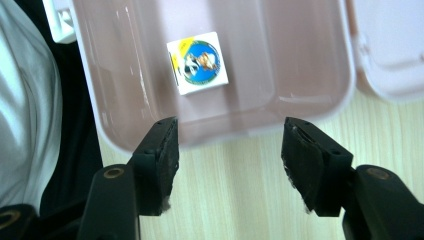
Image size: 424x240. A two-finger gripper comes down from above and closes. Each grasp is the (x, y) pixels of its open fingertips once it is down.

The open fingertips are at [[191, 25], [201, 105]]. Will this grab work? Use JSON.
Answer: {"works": false, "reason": "blocked"}

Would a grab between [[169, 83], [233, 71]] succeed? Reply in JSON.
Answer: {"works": true}

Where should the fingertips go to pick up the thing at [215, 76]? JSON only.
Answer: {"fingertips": [[167, 69], [229, 59]]}

